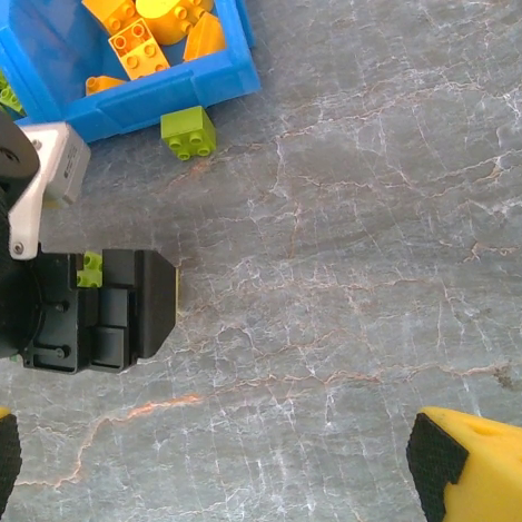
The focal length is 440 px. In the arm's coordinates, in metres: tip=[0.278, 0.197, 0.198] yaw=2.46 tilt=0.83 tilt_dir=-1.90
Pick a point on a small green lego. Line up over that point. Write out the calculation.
Small green lego: pixel (189, 131)
Spot straight below the gripper: (320, 411)
Gap right in the picture ≈ -0.072 m
Gap up in the picture ≈ 0.187 m
Picture right, in the arm's axes = (cos(yaw), sin(yaw)) = (cos(2.46), sin(2.46)) = (-0.777, 0.630)
Picture up, in the arm's axes = (-sin(yaw), cos(yaw)) = (-0.630, -0.777)
Move = gap right × picture right + gap up × picture up = -0.072 × (-0.777, 0.630) + 0.187 × (-0.630, -0.777) = (-0.062, -0.191) m
Target = tip + move = (0.278, 0.197) + (-0.062, -0.191) = (0.216, 0.006) m
Distance to move = √((-0.062)² + (-0.191)²) = 0.201 m
Already lined up (within 0.02 m)? 0.201 ≥ 0.02, so no
